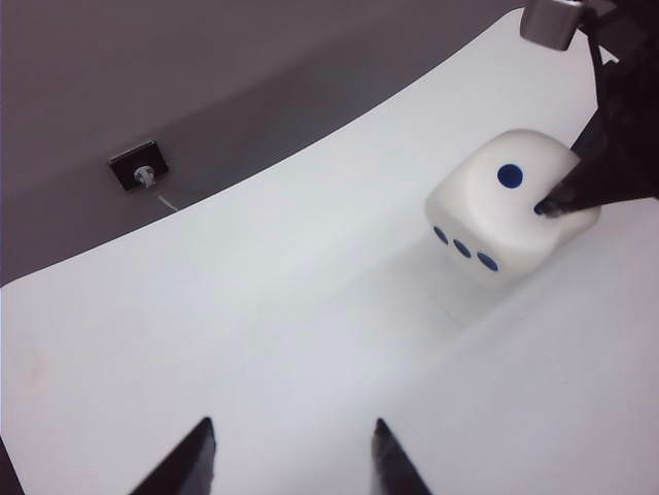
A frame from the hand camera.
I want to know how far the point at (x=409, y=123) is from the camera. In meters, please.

0.507 m

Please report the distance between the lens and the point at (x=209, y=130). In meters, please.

0.876 m

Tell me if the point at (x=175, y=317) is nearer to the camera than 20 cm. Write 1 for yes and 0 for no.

0

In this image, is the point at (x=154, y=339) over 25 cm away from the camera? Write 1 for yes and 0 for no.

1

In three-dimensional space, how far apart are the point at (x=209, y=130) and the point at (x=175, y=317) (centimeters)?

56.3 cm

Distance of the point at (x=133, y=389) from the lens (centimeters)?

36.9 cm

